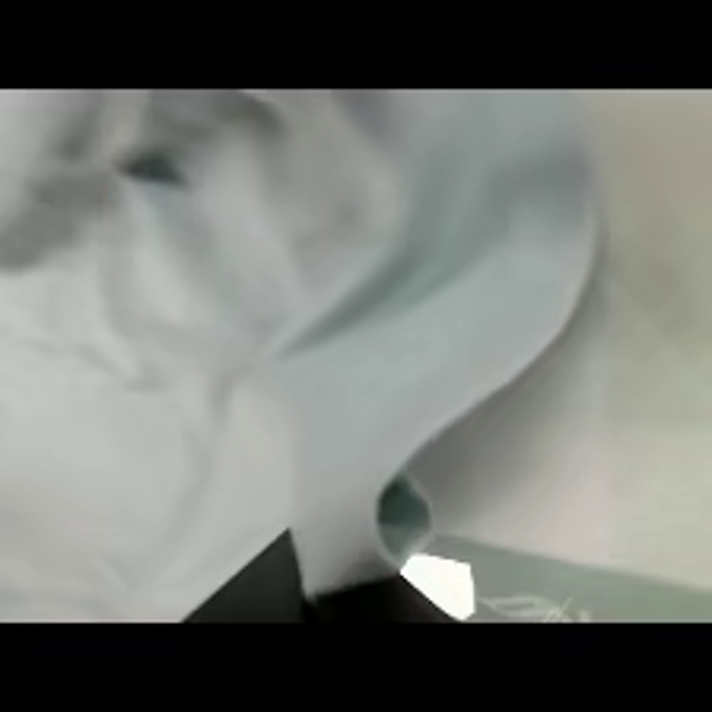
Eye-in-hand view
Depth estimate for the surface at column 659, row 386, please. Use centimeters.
17.2 centimeters.
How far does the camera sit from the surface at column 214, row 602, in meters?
0.139 meters.
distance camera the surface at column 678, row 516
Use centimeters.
18.2 centimeters.
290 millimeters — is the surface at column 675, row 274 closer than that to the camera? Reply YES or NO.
YES.
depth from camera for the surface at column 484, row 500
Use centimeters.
21.7 centimeters.
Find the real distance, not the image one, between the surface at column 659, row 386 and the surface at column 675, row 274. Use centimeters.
2.7 centimeters.
